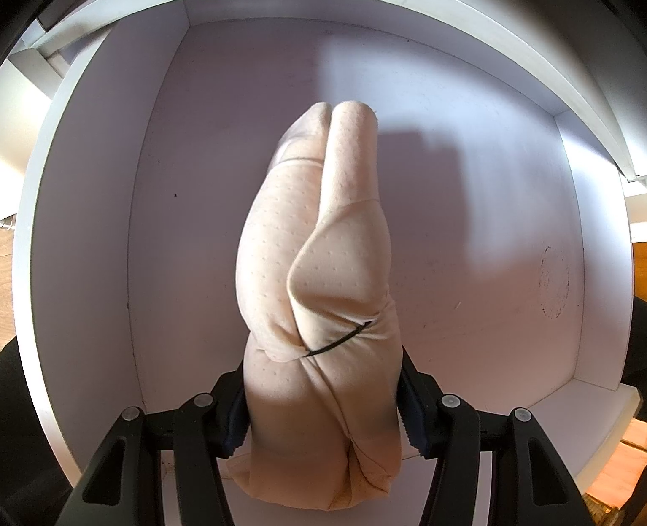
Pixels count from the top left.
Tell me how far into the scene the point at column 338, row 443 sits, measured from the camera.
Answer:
About 7.6 centimetres
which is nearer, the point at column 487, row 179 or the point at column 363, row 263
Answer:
The point at column 363, row 263
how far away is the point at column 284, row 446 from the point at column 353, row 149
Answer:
About 11.0 centimetres
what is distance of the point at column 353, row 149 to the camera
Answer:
About 9.0 centimetres
